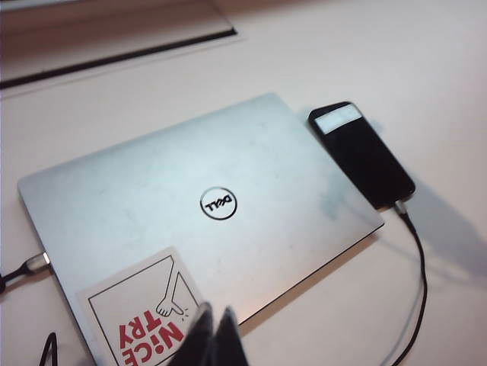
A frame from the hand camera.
Horizontally in the image, the white rectangular sticker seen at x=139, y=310 is, relative to the black phone, to the left.
Vertical direction in the photo, the black phone to the white rectangular sticker: down.
depth from camera, the black phone vs the white rectangular sticker: farther
